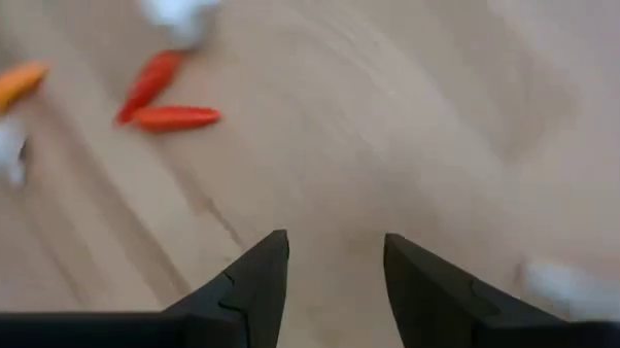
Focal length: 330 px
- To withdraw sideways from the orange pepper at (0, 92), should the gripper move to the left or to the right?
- right
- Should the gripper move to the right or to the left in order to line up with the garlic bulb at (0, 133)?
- left
